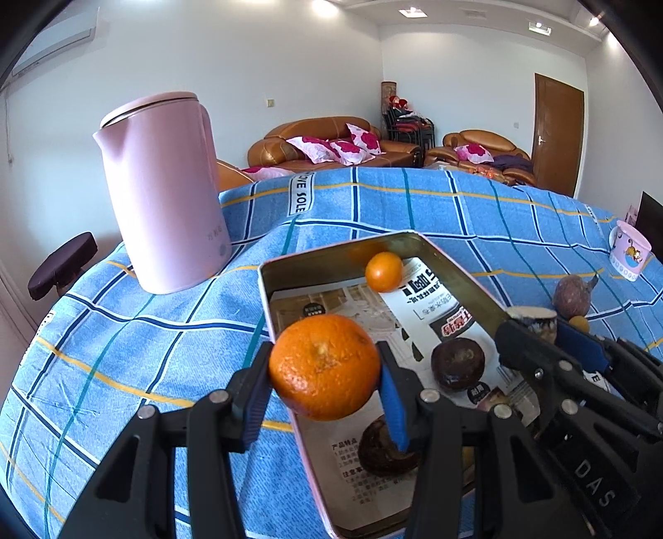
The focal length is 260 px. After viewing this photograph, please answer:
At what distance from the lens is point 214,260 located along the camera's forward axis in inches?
10.78

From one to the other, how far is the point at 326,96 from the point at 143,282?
3.304m

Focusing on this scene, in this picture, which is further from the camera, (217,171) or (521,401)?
(217,171)

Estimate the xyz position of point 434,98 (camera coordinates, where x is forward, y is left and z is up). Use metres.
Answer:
(2.944, -1.756, 2.940)

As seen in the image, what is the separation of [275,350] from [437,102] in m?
4.458

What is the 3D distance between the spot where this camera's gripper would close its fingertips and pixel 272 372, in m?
0.041

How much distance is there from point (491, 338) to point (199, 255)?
0.294 meters

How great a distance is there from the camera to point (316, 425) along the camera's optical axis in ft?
0.451

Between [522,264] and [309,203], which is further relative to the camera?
[309,203]

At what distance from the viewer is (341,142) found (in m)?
2.318

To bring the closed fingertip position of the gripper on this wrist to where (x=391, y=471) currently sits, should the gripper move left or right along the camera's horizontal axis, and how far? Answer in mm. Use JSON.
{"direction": "right", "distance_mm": 35}

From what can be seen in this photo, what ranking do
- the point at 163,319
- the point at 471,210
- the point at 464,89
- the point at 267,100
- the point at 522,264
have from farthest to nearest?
the point at 464,89 > the point at 267,100 > the point at 471,210 > the point at 522,264 > the point at 163,319

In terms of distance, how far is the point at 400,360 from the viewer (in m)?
0.171

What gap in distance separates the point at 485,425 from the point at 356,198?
310mm

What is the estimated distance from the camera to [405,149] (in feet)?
9.319

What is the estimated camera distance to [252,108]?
198.8 centimetres

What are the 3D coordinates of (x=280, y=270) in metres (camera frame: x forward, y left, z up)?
(0.213, 0.037, 0.011)

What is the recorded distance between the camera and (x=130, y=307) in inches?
9.16

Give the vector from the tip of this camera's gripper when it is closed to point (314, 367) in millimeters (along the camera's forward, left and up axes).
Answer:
(-42, 3, 4)

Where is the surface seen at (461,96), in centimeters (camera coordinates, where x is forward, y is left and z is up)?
(266.0, -211.8, 287.5)

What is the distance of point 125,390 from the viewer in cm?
15.0

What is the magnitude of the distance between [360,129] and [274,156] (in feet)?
4.326

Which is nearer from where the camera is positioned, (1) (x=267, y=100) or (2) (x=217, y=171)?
(2) (x=217, y=171)

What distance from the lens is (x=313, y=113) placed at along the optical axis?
254.5cm

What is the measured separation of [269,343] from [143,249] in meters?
0.218

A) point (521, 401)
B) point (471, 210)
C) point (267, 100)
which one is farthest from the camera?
point (267, 100)

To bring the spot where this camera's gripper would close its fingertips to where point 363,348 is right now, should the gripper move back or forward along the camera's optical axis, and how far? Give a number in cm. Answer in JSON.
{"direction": "back", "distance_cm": 3.5}
